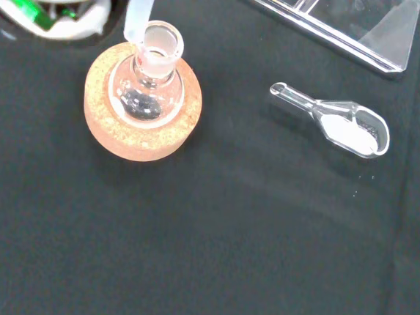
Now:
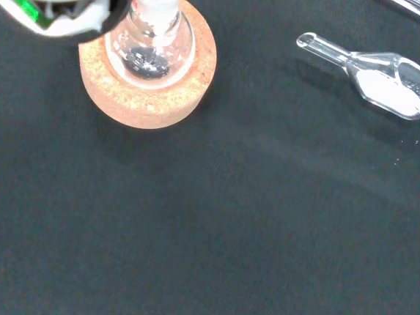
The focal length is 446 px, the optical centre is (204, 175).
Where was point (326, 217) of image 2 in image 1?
[294, 241]
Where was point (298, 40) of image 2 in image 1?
[271, 88]
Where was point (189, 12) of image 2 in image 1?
[179, 65]
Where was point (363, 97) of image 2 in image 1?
[327, 137]
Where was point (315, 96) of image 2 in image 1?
[285, 136]
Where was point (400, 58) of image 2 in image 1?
[358, 106]
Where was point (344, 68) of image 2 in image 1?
[310, 113]
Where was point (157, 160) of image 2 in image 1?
[148, 189]
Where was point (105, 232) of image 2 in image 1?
[102, 251]
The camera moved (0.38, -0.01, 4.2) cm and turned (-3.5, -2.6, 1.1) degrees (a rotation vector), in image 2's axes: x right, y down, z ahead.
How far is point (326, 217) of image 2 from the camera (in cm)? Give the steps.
Same point in image 1: (294, 241)
Lens distortion: small
Corrected for the turn = (294, 241) rotated by (3.5, 2.6, -1.1) degrees = (316, 212)
Shift in x = 316 - 326 = -10 px
Pixels from centre = 316 - 204 = 112 px
Depth = (focal length * move right - pixels from centre * move ahead) / shift = (446 * 0.38 - 112 * 4.2) / (-10) = (169.48 - 470.4) / (-10) = -300.92 / (-10) = 30.1 cm
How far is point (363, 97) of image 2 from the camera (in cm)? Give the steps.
Same point in image 1: (327, 137)
Lens distortion: small
Corrected for the turn = (327, 137) rotated by (3.5, 2.6, -1.1) degrees = (349, 106)
Shift in x = 349 - 363 = -14 px
Pixels from centre = 349 - 204 = 145 px
Depth = (focal length * move right - pixels from centre * move ahead) / shift = (446 * 0.38 - 145 * 4.2) / (-14) = (169.48 - 609) / (-14) = -439.52 / (-14) = 31.4 cm
